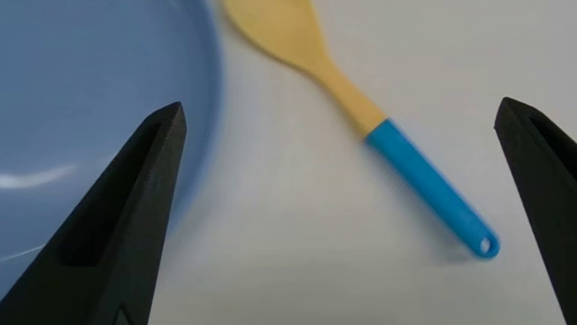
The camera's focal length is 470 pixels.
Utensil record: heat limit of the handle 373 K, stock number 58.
how far between the spoon at pixel column 349, row 95 and the point at column 422, row 310 -> 10.7cm
Along the viewing direction, how far away is the point at column 461, row 257? -> 22.3cm
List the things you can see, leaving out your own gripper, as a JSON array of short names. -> ["spoon", "blue dish", "white surface"]
distance from camera to the point at column 525, row 314? -> 22.1cm
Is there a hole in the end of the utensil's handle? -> Yes, there is a small hole at the end of the handle.
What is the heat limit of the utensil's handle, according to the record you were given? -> The handle's heat limit is 373 K.
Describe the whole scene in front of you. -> A wooden spoon with a bright blue handle end lies diagonally on a plain white surface. Part of a round, shiny blue dish shows on the left, and the two dark fingers of my gripper reach in from the sides.
How far does the camera sit from the spoon at pixel column 349, row 95? -> 22.7cm
